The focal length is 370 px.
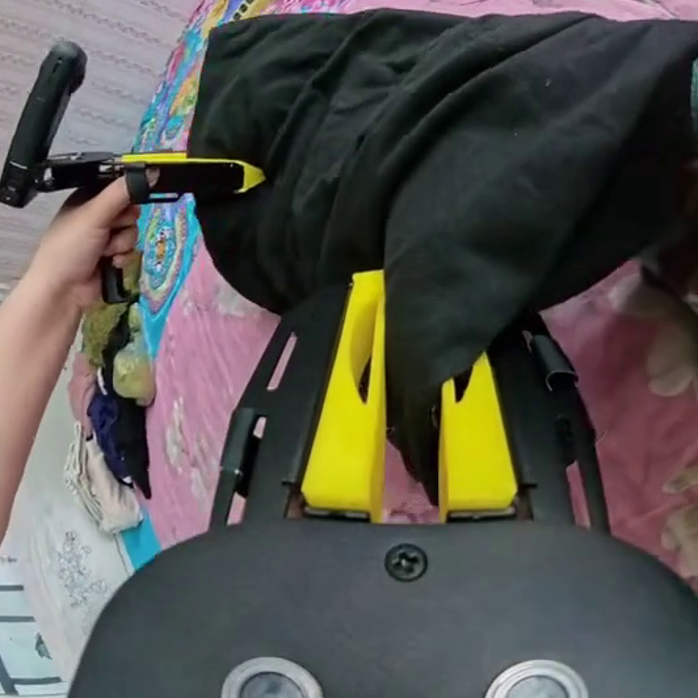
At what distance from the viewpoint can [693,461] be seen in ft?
0.59

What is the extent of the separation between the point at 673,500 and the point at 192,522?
0.93 m

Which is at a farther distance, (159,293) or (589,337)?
(159,293)

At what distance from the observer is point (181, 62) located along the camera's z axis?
1123 mm

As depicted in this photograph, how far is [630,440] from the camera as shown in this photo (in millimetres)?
214

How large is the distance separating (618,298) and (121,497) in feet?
5.32

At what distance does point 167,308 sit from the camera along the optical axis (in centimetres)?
89.0

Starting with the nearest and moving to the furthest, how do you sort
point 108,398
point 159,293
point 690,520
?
point 690,520, point 159,293, point 108,398

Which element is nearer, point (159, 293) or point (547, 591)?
point (547, 591)

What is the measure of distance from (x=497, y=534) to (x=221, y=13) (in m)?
1.48

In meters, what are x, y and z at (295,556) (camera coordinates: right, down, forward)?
(-0.009, 0.033, 0.054)

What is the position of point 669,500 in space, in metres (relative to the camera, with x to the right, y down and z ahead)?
(0.221, 0.125, 0.191)

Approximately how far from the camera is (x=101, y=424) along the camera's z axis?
3.784 ft

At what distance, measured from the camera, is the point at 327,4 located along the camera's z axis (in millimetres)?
476

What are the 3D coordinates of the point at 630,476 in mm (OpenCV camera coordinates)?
(198, 105, 213)

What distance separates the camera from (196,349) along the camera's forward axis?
745mm

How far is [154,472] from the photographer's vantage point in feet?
3.38

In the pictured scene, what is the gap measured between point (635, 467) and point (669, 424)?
0.133ft

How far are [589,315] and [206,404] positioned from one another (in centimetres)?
67.9

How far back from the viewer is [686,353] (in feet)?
0.60

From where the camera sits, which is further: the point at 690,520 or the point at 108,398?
the point at 108,398

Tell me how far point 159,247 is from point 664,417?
113.9 cm

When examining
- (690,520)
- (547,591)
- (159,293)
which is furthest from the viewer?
(159,293)
